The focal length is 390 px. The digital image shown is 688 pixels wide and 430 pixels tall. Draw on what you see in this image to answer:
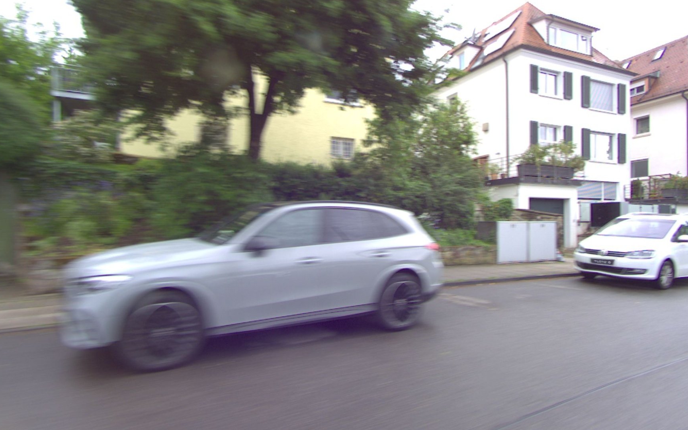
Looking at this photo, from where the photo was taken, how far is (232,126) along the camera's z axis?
49.5 feet

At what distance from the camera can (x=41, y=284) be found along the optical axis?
21.3ft

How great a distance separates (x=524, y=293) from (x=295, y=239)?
16.1 ft

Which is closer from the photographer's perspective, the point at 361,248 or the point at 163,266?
the point at 163,266

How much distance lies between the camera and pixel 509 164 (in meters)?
21.1

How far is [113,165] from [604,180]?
25640 millimetres

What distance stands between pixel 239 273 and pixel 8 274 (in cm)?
640

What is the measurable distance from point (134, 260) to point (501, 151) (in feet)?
69.6

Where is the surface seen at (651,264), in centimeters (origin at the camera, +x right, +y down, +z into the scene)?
(677, 105, 863)

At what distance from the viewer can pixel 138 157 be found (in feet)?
36.0

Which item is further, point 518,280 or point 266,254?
point 518,280

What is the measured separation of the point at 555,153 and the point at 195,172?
1610 centimetres

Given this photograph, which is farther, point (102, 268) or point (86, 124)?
point (86, 124)

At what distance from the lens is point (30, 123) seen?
30.1ft

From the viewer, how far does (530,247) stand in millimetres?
12664

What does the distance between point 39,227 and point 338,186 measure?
730 centimetres

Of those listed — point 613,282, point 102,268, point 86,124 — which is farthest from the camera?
point 86,124

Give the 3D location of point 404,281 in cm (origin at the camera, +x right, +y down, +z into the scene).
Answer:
(82, 86, 528)

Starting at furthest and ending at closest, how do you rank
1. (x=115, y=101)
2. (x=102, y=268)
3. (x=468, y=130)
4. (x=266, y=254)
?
1. (x=468, y=130)
2. (x=115, y=101)
3. (x=266, y=254)
4. (x=102, y=268)

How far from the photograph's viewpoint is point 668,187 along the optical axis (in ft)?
72.3

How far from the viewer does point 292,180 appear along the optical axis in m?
11.6

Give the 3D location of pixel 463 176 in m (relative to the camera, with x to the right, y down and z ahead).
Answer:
(4.05, -1.24, 13.34)

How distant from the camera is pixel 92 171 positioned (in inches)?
368
